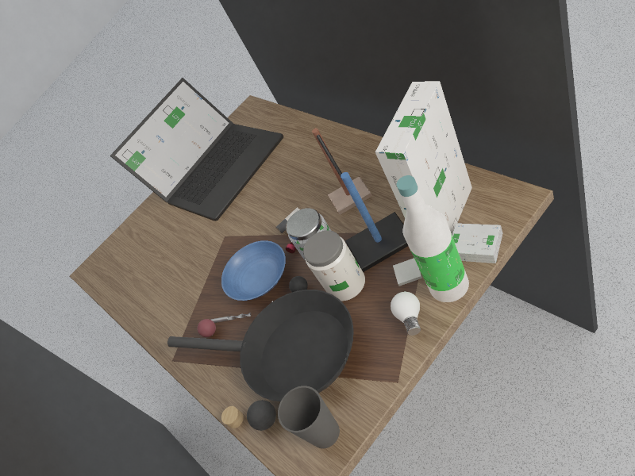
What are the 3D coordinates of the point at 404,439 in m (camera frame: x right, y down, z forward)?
(0.253, 0.588, 1.726)

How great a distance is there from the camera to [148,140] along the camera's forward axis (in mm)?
1641

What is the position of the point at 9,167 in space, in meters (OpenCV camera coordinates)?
(-1.959, -0.447, 3.778)

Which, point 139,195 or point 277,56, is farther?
point 139,195

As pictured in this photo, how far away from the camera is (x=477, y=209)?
1225mm

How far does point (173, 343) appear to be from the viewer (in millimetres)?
1233

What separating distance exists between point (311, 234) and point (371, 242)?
0.138 meters

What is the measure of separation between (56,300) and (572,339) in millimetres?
2216

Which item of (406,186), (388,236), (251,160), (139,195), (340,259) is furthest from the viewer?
(139,195)

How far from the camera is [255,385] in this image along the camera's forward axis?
3.719 feet

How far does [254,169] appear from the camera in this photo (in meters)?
1.581

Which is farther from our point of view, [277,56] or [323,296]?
[277,56]

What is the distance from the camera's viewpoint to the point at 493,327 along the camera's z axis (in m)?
1.830

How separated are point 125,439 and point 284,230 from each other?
0.638m

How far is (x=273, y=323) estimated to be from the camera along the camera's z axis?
4.047 ft

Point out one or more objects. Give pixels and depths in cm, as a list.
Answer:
- bottle (432, 245): 98.9 cm
- box (478, 242): 114.1 cm

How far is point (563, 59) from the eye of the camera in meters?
1.008

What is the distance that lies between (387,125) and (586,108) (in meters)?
1.056
